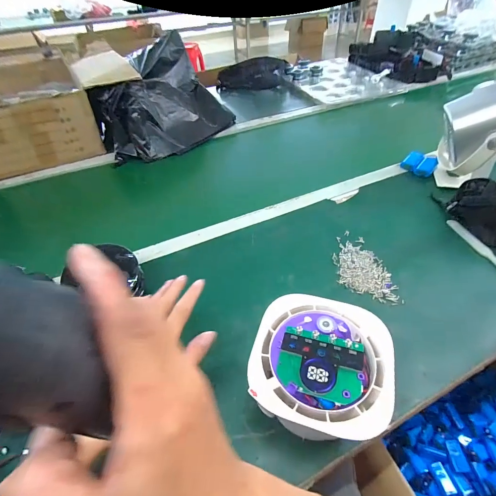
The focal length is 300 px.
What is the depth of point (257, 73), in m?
1.260
